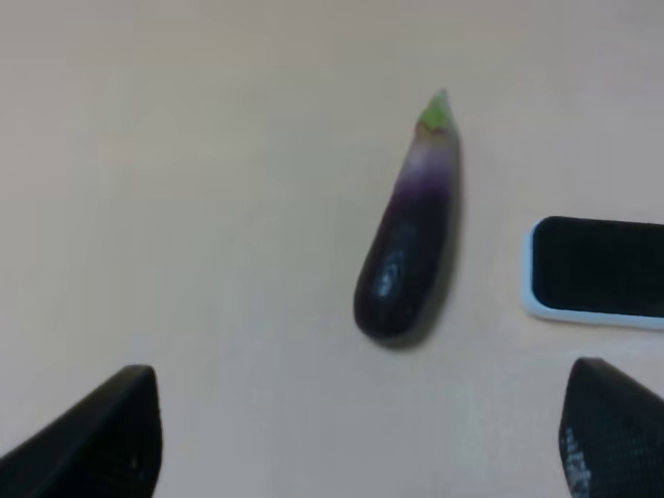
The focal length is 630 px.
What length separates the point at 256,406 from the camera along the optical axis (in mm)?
358

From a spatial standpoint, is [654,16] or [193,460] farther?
[654,16]

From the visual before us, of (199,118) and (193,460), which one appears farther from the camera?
(199,118)

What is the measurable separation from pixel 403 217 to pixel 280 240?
0.079m

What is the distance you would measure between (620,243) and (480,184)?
0.087 metres

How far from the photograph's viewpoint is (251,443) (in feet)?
1.154

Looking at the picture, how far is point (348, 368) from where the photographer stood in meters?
0.364

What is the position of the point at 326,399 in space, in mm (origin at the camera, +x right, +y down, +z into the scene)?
(-3, 87, 359)

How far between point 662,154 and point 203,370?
0.312m

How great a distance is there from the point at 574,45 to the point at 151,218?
29.7 cm

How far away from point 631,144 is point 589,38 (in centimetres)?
7.9

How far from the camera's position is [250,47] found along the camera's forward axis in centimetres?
42.5

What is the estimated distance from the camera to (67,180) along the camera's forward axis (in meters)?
0.399

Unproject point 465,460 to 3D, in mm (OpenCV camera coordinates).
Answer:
(74, 117, 348)

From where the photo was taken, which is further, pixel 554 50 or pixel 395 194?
pixel 554 50

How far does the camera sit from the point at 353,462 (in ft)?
1.142

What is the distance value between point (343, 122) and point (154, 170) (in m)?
0.125

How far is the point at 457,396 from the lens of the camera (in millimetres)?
358

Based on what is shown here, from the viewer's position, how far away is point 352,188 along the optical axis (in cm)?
39.7

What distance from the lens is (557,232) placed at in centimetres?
37.0

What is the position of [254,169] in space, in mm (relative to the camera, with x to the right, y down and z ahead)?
(-48, -48, 400)
